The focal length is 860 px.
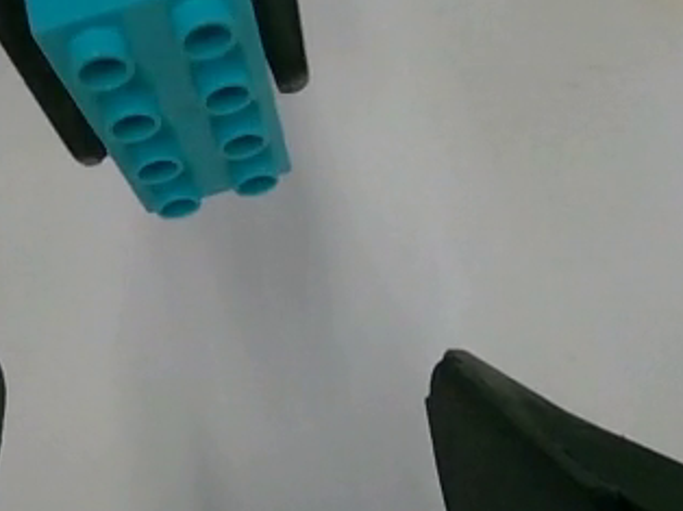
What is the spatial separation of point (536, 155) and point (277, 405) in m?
0.175

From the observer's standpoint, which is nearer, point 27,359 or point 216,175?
point 216,175

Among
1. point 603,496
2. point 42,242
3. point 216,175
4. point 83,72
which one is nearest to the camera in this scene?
point 603,496

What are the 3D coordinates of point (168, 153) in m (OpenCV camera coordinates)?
(-0.029, -0.017, 0.138)

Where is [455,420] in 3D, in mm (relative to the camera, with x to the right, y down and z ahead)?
(17, 26, 137)

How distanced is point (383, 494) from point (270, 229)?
13.9 cm

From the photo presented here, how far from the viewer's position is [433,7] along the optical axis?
0.478 metres

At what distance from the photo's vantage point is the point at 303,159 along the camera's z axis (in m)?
0.442

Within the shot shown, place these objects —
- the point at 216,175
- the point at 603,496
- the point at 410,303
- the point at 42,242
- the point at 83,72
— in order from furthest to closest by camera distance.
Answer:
the point at 42,242 → the point at 410,303 → the point at 216,175 → the point at 83,72 → the point at 603,496

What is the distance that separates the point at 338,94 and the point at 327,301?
0.391 feet

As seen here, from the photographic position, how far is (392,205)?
42.5 centimetres

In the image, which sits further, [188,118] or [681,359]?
[681,359]

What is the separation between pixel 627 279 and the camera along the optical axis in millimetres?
398

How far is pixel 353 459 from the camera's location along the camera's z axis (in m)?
0.372

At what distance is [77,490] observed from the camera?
37.5 centimetres

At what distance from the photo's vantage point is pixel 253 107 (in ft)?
0.453

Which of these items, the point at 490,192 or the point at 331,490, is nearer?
the point at 331,490

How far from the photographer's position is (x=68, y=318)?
16.27 inches

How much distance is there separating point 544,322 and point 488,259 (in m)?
0.039

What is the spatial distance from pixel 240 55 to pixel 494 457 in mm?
68

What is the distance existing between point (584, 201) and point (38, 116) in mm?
296

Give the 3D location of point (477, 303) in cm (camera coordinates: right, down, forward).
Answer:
(6.0, 2.2, 39.9)

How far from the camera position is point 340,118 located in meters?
0.452
